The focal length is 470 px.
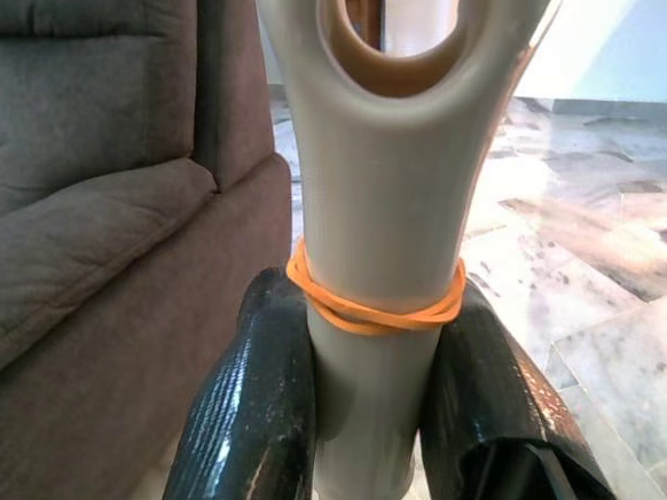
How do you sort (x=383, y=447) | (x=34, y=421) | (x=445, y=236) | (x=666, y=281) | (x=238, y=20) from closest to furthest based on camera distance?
(x=445, y=236)
(x=383, y=447)
(x=34, y=421)
(x=238, y=20)
(x=666, y=281)

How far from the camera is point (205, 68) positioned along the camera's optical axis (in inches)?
30.81

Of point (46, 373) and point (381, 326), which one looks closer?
point (381, 326)

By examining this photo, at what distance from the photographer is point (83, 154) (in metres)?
0.792

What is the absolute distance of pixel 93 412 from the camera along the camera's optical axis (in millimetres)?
577

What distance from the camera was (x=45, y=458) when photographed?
1.696 feet

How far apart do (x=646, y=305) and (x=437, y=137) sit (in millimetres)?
1440

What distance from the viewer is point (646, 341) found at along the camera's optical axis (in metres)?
1.140

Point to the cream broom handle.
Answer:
[376, 212]

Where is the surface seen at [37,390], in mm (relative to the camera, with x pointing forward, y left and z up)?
(491, 315, -149)

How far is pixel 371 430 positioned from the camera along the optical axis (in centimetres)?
7.6

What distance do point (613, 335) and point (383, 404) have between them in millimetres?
1299

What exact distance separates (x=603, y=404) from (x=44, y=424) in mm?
1015

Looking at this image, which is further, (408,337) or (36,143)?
(36,143)

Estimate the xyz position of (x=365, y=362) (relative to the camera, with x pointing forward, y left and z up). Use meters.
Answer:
(0.066, -0.004, -0.016)

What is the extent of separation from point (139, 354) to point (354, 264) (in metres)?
0.654

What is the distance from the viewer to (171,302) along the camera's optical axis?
692 millimetres

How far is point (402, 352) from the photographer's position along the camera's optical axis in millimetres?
65
